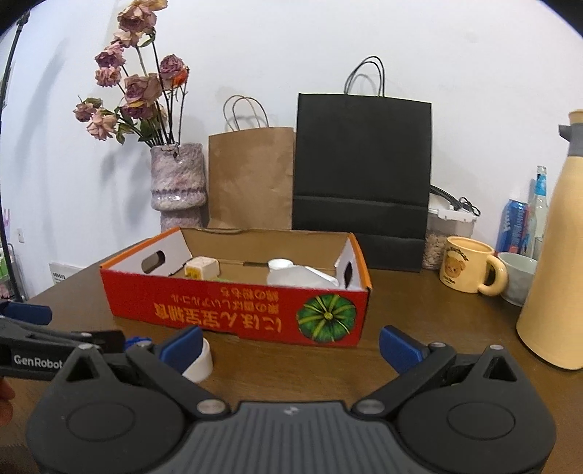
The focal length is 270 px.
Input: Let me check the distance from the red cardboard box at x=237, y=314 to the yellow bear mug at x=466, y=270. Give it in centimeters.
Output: They're about 38.2 centimeters apart.
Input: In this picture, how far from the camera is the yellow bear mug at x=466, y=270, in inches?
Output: Around 15.7 inches.
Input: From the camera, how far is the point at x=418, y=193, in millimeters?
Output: 454 millimeters from the camera.
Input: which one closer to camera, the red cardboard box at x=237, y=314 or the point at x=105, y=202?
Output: The red cardboard box at x=237, y=314 is nearer.
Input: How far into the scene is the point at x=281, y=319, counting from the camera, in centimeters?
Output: Roughly 28.0 centimeters.
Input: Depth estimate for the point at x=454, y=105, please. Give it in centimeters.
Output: That's 47.0 centimeters.
